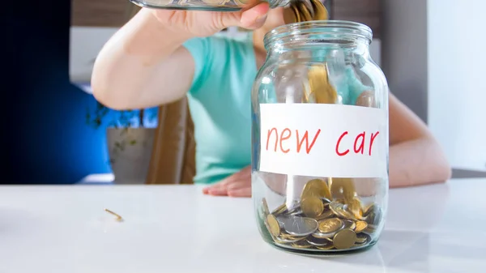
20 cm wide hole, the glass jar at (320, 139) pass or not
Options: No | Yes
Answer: Yes
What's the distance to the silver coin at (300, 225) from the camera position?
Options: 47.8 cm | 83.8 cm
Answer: 47.8 cm
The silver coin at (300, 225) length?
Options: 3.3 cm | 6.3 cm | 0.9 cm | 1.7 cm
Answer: 3.3 cm
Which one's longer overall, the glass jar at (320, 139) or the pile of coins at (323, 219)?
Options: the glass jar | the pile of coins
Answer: the glass jar
